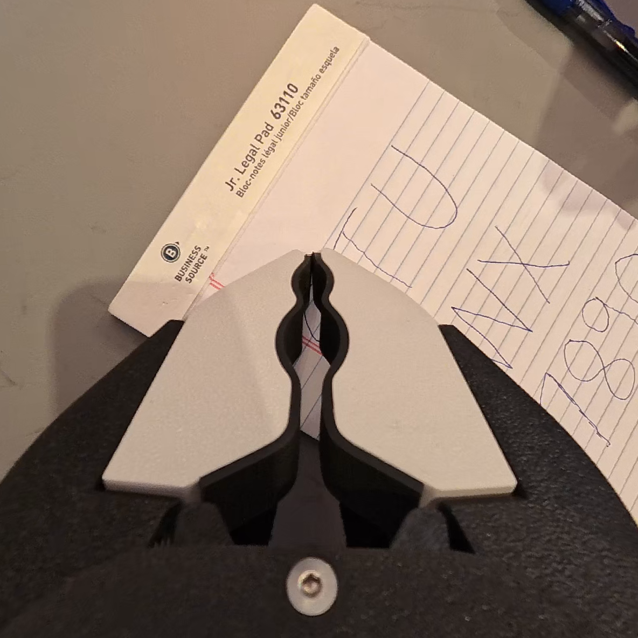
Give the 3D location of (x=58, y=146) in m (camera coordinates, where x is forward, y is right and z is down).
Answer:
(0.139, -0.087, -0.058)

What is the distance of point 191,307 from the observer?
0.477 feet

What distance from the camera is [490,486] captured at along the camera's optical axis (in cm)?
6.7

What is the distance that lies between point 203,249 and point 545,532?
0.121 m

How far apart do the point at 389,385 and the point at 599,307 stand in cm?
11.9

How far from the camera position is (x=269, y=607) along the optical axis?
0.051 metres

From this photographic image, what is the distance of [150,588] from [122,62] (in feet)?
0.508

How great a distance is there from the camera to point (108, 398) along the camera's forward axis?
3.07 inches

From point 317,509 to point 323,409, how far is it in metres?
0.088

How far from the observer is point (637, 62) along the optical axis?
5.91 inches

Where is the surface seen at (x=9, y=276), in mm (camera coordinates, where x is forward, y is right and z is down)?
(139, -100, -14)

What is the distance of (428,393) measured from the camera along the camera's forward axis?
0.267 ft

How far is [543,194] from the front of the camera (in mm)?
155

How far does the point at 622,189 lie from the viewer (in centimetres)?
15.9

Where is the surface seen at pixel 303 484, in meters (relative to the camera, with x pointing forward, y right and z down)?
(0.151, -0.005, 0.055)

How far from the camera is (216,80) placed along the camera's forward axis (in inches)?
5.65
